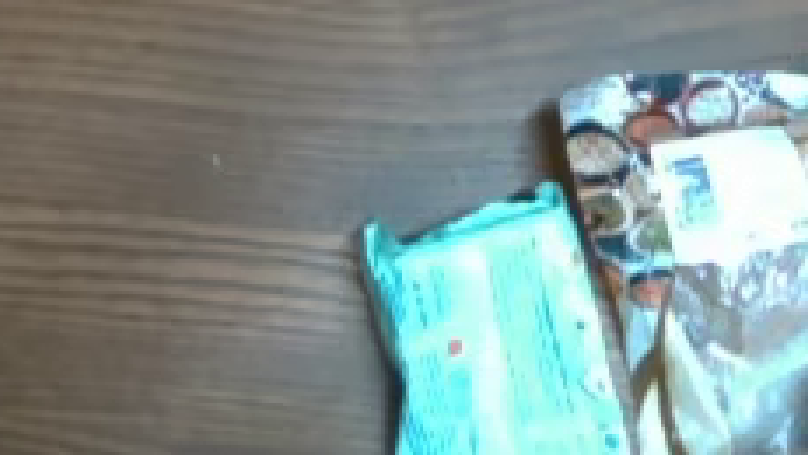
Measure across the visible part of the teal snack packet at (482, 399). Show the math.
True span ≈ 6.8 cm
Edge pixels: (402, 421), (608, 367)
Apparent span = √((608 - 402)² + (421 - 367)²) = 213 px
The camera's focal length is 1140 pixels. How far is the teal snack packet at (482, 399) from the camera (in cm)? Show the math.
Distance = focal length · true span / apparent span = 1140 · 6.8 / 213 = 36.4 cm
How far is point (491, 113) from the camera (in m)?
0.410
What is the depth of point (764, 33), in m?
0.426
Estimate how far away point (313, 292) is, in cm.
39.0
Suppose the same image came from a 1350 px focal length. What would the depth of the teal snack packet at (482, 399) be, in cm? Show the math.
Distance = focal length · true span / apparent span = 1350 · 6.8 / 213 = 43.1 cm
